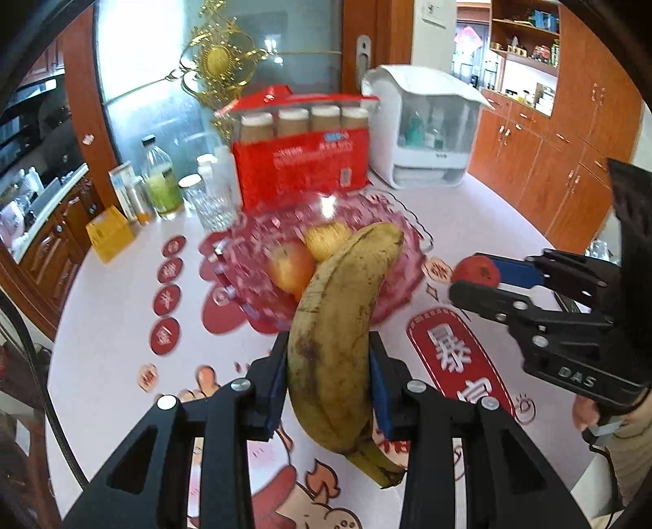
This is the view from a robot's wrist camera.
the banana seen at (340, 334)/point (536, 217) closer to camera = the banana seen at (340, 334)
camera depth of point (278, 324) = 0.245 m
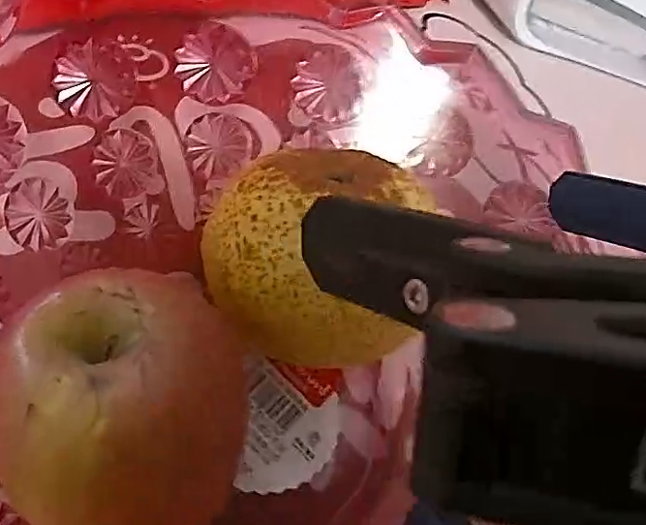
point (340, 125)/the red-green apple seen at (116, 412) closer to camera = the red-green apple seen at (116, 412)
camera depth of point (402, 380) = 0.210 m
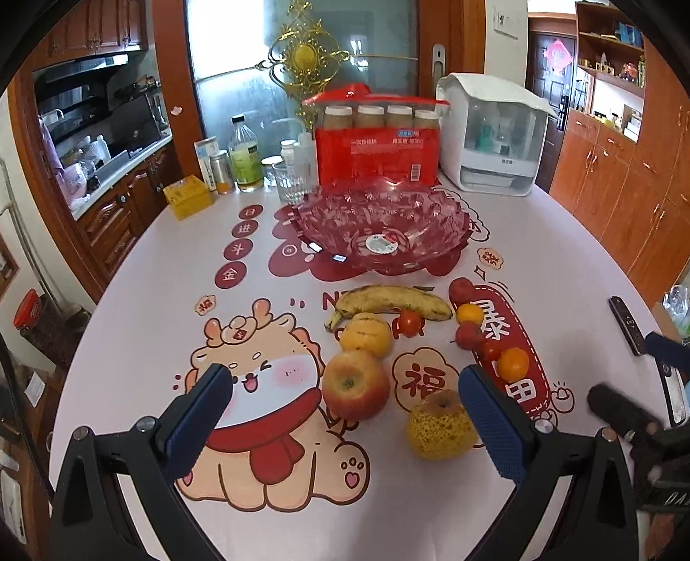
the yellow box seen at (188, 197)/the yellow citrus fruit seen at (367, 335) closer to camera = the yellow citrus fruit
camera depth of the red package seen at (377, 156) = 0.538 m
